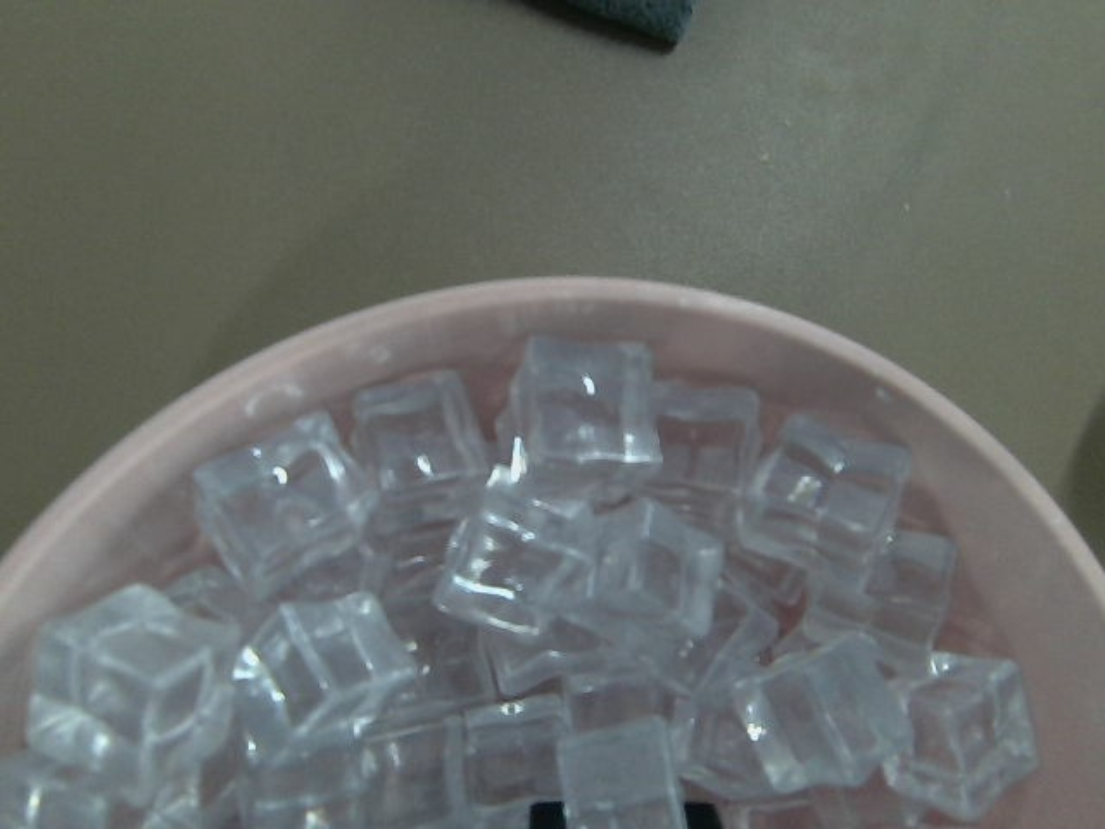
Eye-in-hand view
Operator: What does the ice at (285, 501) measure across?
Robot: 2.7 cm
